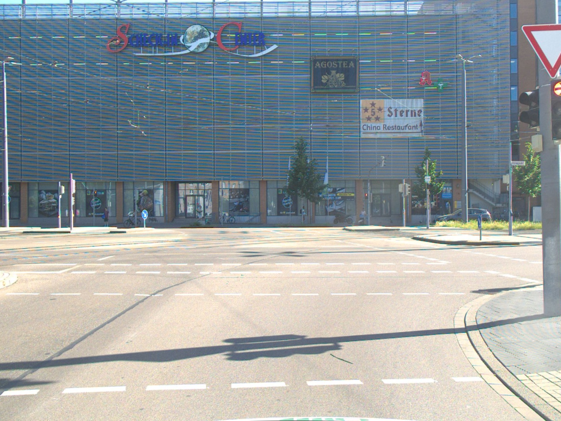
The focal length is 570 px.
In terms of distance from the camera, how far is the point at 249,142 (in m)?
62.8

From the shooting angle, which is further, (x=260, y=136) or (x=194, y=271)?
(x=260, y=136)

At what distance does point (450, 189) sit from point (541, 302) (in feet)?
183

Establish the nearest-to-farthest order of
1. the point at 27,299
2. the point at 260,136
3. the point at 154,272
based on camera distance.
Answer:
the point at 27,299 → the point at 154,272 → the point at 260,136

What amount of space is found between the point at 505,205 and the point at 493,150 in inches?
259

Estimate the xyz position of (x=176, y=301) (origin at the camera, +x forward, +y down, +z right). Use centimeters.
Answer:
(926, 141, -169)

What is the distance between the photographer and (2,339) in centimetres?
646

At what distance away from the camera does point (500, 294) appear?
10.1m

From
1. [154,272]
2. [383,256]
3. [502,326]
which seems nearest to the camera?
[502,326]

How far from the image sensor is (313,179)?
5358 cm

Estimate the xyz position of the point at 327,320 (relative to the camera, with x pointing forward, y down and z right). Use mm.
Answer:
(7909, 1458, 653)

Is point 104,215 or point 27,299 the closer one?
point 27,299

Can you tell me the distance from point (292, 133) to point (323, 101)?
4869mm

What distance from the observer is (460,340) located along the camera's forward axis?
6.77 m

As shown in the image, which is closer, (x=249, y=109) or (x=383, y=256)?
(x=383, y=256)

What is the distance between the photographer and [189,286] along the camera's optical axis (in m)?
10.8

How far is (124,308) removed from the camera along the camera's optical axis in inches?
336

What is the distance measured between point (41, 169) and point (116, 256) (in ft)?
172

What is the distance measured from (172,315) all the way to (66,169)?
6012 centimetres

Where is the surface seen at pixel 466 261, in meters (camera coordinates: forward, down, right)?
(15.59, 1.35, 5.17)

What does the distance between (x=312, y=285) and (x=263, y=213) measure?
52028 mm

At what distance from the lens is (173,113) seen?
63188mm

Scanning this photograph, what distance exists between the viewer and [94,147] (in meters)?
63.3
